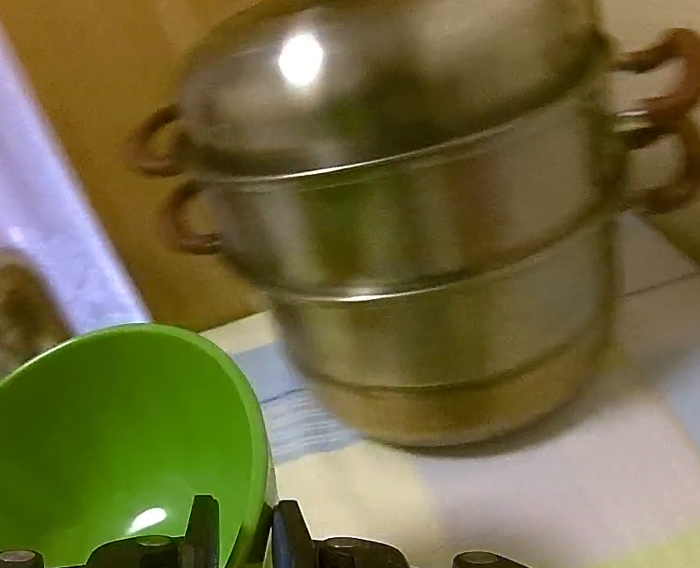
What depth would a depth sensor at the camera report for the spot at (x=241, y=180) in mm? 317 mm
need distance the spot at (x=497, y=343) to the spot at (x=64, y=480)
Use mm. 234 mm
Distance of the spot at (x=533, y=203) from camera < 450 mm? yes
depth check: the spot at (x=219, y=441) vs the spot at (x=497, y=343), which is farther the spot at (x=497, y=343)
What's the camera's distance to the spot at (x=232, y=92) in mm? 314 mm
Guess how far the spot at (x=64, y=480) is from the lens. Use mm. 200 mm
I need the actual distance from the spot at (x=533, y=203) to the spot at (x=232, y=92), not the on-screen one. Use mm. 164 mm
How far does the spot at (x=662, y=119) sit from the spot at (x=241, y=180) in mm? 224 mm
